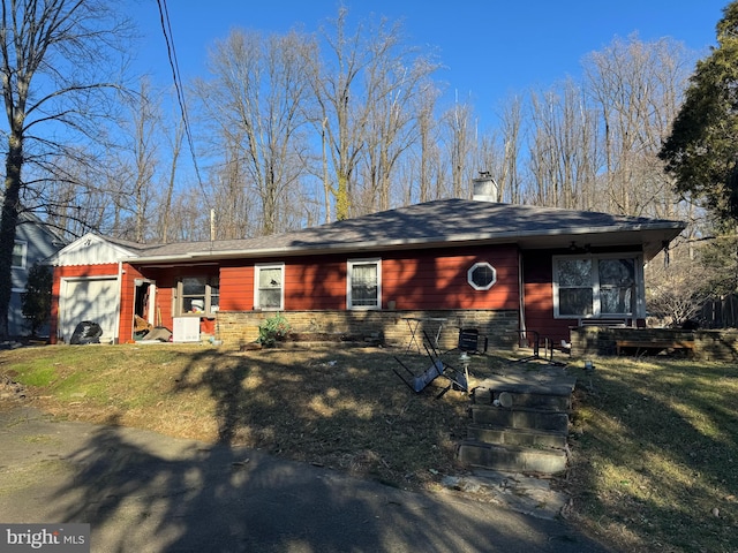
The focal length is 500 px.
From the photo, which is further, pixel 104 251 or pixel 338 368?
pixel 104 251

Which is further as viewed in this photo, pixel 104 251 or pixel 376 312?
pixel 104 251

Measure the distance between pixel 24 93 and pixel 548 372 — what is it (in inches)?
623

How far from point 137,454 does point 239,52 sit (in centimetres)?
3186

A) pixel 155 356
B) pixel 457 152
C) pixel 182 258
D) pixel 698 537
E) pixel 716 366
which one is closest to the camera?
pixel 698 537

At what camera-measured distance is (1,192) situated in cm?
1327

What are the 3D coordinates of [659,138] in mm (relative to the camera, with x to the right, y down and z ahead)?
(15553, -7390, 26781)

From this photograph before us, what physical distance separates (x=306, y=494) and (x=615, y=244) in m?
10.3

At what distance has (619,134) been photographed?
96.1ft

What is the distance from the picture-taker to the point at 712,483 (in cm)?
455

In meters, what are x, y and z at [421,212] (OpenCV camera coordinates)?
(1.56, -1.90, 14.86)

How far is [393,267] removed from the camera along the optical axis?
12539mm

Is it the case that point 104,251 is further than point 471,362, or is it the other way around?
point 104,251

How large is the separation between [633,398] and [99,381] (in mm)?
8466

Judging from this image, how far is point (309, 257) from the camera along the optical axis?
1333cm

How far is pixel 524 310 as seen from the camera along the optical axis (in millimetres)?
12648

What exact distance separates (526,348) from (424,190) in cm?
2274

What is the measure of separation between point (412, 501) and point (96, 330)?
14464mm

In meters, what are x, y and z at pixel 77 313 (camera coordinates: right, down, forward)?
(-9.59, 1.23, 16.45)

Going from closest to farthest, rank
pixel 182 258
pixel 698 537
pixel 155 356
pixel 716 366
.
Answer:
pixel 698 537 → pixel 716 366 → pixel 155 356 → pixel 182 258

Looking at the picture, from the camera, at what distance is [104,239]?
16359 mm

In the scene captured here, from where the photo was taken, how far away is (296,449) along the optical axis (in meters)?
5.69

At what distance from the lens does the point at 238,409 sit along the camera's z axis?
6.96 meters
